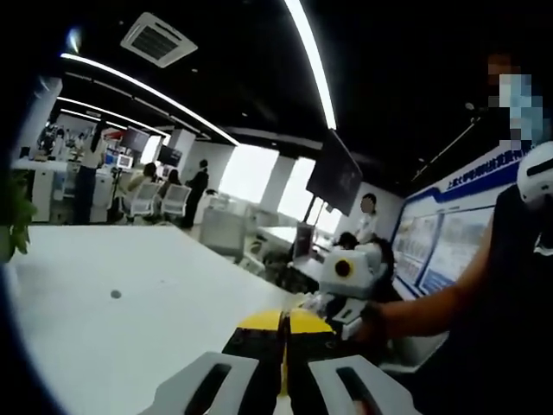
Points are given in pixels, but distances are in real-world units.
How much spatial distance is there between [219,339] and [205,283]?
31.0 cm

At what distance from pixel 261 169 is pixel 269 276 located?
12.233 feet

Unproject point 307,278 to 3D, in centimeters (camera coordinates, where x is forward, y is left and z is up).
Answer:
(96.8, -11.6, -28.8)

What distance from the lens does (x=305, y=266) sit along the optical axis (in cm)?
108.2

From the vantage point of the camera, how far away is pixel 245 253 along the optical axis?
1.701 meters

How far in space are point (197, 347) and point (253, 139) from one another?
5540mm

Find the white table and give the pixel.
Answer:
(130, 328)

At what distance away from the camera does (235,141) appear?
513.1cm

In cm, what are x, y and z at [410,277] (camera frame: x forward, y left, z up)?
(217.0, -184.7, -75.5)

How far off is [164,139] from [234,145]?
2.844 metres

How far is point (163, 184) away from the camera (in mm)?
2569

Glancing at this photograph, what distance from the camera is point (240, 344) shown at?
6.6 centimetres

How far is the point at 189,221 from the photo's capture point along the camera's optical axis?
333.9 centimetres

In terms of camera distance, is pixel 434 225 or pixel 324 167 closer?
pixel 324 167

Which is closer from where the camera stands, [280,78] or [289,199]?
[280,78]

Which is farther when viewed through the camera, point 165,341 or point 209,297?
point 209,297

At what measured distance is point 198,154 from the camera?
5582mm

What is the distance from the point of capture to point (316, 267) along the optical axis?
1.156m
